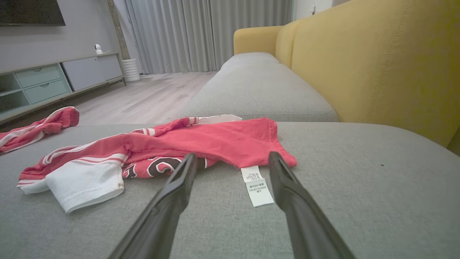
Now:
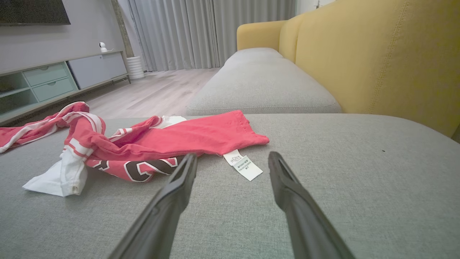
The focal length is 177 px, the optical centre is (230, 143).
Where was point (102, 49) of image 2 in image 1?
[98, 51]
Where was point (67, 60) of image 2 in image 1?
[60, 62]
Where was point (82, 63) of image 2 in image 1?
[77, 65]
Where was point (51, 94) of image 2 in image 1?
[43, 96]
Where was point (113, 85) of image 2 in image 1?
[108, 87]
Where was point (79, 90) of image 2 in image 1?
[73, 92]
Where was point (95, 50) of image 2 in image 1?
[90, 52]
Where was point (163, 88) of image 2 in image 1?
[159, 91]
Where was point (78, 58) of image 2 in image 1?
[73, 60]
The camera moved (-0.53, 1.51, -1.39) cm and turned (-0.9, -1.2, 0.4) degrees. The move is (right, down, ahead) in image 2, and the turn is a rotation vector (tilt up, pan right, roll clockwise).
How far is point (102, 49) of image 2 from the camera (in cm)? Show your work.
Match in image 1: (98, 51)
Lens distortion: small
Corrected for the turn = (98, 51) rotated by (0.9, 1.2, -0.4) degrees = (102, 50)
Shift in y = 50 − 49 = 1 px, too small to triangulate
Estimated depth ≈ 246.5 cm
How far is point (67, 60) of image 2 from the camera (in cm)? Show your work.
Match in image 1: (60, 62)
Lens distortion: too large to triangulate
Estimated depth ≈ 182.2 cm
